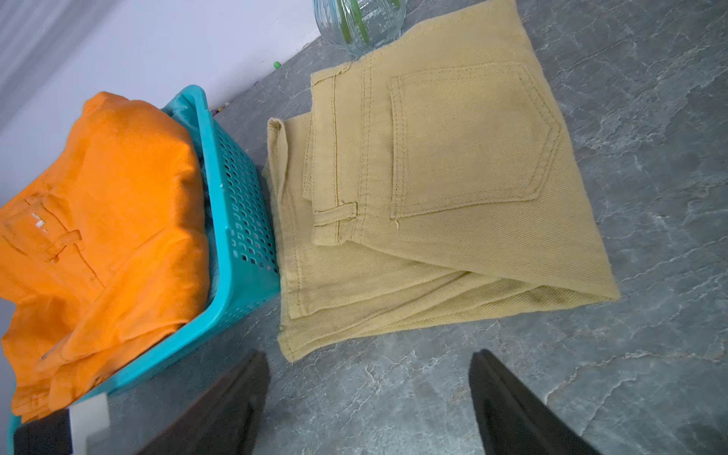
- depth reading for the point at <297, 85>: 37.8 centimetres
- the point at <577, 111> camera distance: 21.7 centimetres
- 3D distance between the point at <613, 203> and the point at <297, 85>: 38.6 centimetres
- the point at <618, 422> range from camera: 16.5 centimetres
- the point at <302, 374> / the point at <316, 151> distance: 21.9 centimetres
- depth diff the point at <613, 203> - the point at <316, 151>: -8.8 centimetres
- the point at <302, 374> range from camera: 26.1 centimetres
